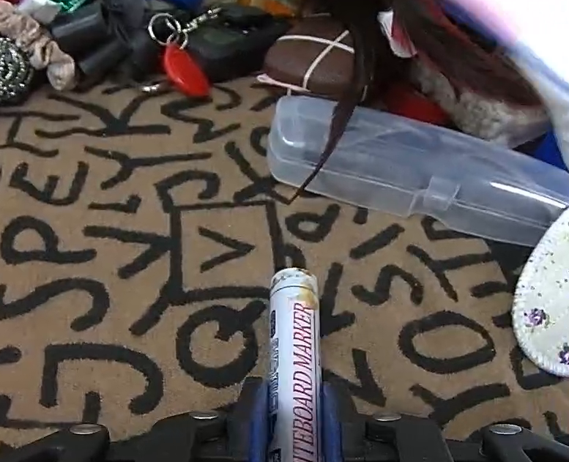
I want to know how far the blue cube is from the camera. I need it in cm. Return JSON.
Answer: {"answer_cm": null}
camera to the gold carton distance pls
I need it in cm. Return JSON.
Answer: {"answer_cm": null}
Find a whiteboard marker. Give the pixel, then the depth in cm. Return JSON.
Answer: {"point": [296, 410], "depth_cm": 12.7}
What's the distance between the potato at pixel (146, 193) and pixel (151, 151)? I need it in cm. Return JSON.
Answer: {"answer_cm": null}
